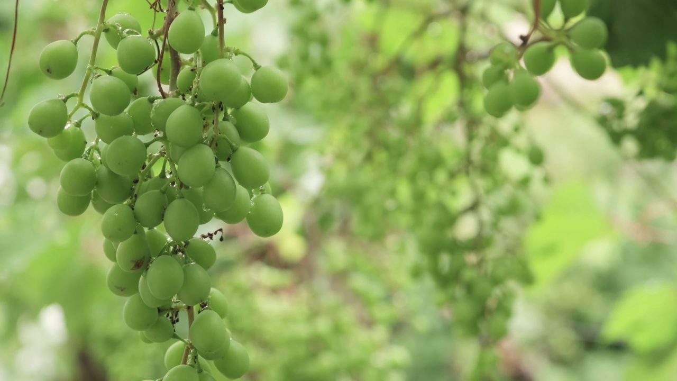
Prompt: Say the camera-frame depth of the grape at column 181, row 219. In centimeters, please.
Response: The grape at column 181, row 219 sits about 33 cm away.

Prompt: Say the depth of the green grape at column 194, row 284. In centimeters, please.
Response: The green grape at column 194, row 284 sits about 33 cm away.

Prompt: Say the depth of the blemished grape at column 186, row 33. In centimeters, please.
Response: The blemished grape at column 186, row 33 sits about 33 cm away.

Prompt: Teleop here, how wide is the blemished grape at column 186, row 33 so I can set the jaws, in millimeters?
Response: It's about 13 mm across.

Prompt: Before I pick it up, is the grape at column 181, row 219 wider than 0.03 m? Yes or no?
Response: No.

